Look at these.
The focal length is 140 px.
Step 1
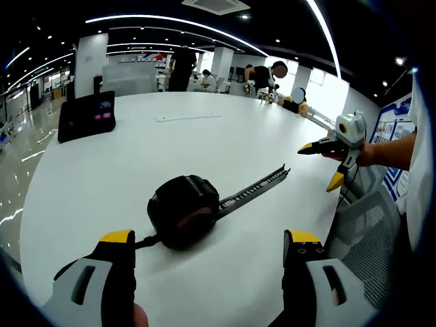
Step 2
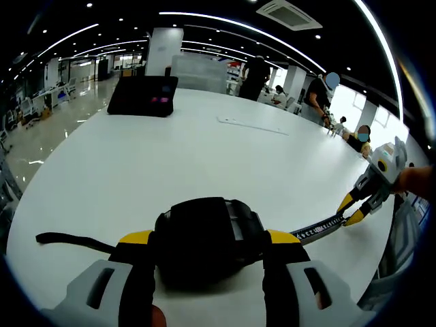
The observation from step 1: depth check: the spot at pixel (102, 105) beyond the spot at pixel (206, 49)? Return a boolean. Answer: False
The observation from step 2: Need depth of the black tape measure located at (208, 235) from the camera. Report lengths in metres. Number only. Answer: 0.08
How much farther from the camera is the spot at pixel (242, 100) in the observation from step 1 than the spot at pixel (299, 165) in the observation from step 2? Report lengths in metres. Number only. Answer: 0.91
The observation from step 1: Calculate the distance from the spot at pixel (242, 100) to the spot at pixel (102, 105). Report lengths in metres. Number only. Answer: 1.20
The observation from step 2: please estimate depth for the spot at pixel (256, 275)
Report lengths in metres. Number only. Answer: 0.13
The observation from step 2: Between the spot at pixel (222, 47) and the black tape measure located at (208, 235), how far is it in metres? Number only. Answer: 7.14
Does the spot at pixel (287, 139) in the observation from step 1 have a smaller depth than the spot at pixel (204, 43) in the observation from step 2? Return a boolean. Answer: True
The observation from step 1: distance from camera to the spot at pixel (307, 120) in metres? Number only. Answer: 1.42
